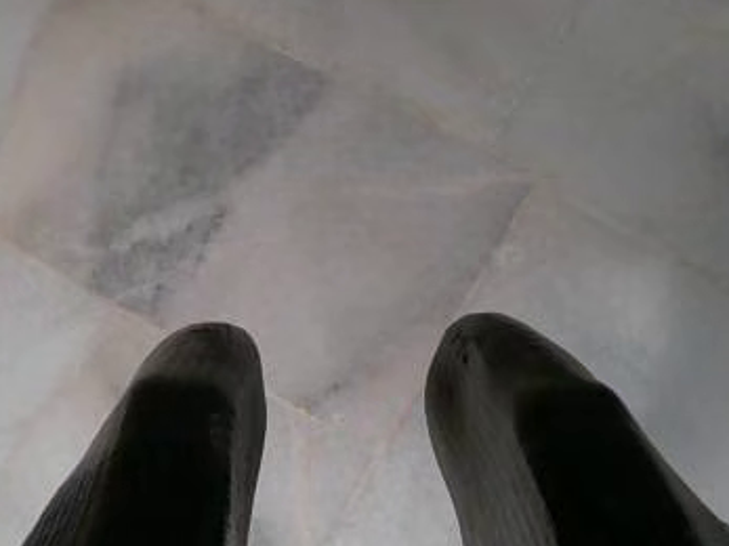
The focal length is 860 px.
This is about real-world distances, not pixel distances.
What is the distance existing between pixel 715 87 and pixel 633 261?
0.143m

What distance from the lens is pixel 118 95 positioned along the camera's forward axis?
2.426ft

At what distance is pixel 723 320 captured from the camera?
2.155ft

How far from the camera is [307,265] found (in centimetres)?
70.1

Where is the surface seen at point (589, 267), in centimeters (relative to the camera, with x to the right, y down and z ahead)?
(16.9, -0.3, 67.0)

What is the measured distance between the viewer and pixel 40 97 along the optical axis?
29.66 inches

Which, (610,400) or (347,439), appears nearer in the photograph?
(610,400)

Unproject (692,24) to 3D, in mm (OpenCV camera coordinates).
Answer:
(244, -186, 672)

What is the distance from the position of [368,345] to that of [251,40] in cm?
27.5

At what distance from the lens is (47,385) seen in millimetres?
730

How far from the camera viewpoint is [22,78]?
0.760m

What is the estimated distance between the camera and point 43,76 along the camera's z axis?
75.6 cm

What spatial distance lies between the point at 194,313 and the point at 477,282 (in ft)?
0.769

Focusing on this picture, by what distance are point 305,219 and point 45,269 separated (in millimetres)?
239

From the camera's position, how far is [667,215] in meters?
0.665

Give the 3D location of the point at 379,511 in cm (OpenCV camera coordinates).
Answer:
(1.1, 19.0, 68.1)

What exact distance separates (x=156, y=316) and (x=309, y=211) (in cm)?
15.9

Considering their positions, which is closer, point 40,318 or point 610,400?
point 610,400

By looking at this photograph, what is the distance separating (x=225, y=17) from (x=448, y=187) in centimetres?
24.2

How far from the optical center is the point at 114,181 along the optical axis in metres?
0.733
